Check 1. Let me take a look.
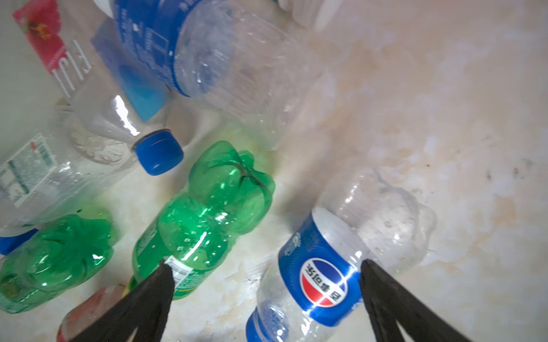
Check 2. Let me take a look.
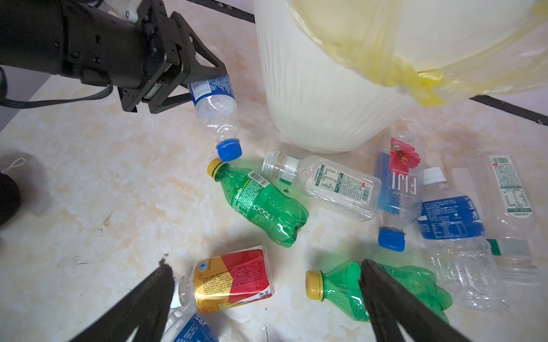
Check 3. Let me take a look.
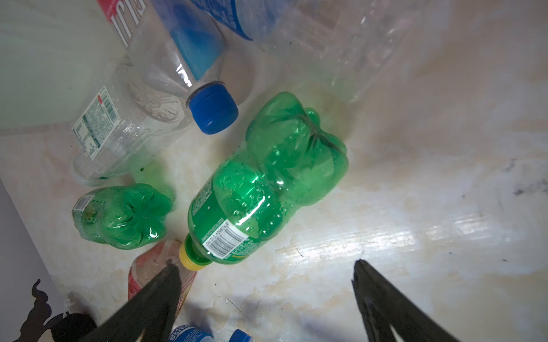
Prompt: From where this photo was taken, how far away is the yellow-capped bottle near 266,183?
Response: The yellow-capped bottle near 266,183 sits about 104 mm away.

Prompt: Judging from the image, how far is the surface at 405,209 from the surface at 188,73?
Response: Straight line: 167 mm.

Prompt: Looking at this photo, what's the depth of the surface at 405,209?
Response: It's 130 mm away.

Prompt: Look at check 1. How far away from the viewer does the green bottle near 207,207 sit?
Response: I'd estimate 120 mm.

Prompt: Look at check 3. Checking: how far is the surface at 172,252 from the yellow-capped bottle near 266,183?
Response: Looks like 182 mm.

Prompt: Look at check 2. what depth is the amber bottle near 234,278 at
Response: 229 mm or so.

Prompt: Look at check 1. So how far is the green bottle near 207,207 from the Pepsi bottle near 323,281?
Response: About 80 mm.

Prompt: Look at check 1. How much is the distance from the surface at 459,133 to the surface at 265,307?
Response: About 178 mm.

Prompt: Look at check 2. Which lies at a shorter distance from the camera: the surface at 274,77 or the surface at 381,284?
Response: Pretty sure it's the surface at 381,284.

